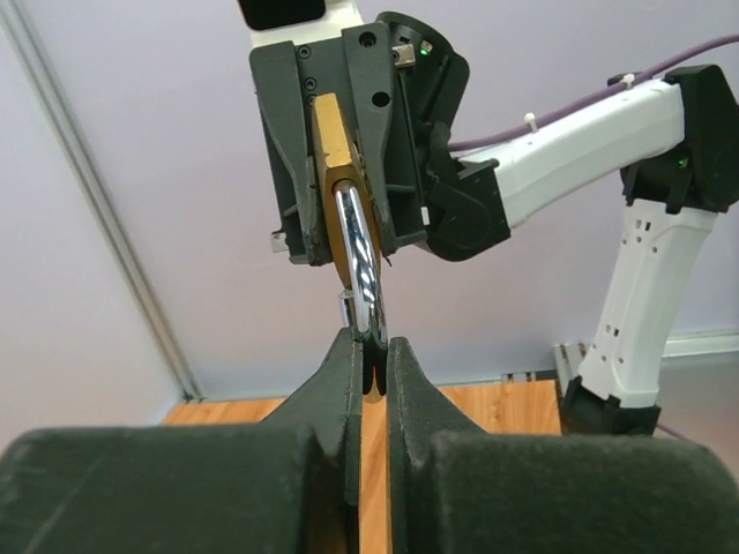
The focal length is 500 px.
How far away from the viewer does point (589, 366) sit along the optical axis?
49.0cm

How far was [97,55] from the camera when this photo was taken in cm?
78.0

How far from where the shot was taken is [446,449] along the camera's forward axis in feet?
0.116

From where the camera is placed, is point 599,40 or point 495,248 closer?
point 599,40

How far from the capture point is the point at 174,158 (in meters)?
0.833

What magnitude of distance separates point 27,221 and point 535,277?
79.4 centimetres

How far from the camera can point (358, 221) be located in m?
0.145

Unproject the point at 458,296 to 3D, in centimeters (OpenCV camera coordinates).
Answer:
(15.0, 3.2, 83.4)

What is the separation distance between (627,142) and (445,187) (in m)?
0.163

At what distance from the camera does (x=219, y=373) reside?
3.344 ft

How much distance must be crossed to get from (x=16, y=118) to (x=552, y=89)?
792mm

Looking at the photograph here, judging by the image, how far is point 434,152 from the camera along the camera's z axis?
31.9cm

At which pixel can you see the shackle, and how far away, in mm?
[357, 247], 142 mm

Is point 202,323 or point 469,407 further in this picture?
point 202,323

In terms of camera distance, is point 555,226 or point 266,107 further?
point 555,226

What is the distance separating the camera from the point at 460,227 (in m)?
0.330

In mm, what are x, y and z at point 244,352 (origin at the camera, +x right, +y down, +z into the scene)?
(-246, 149, 984)

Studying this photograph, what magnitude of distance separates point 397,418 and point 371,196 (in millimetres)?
113
